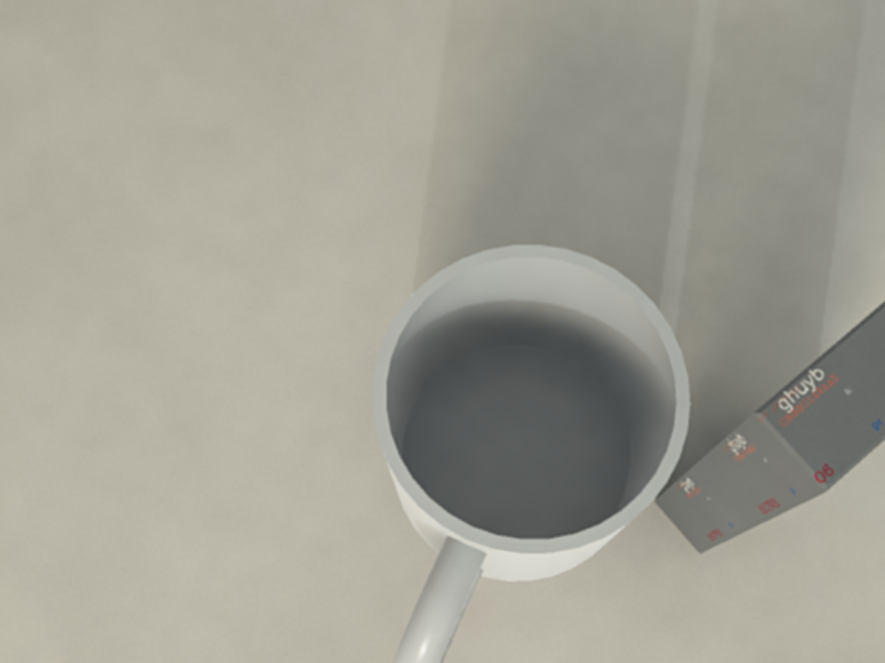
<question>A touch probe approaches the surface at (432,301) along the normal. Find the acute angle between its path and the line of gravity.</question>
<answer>89°.</answer>
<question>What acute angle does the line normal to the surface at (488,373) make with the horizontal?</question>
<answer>90°.</answer>
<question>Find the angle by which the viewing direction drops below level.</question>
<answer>73°.</answer>
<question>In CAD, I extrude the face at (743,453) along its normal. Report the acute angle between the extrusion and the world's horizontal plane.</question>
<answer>0°.</answer>
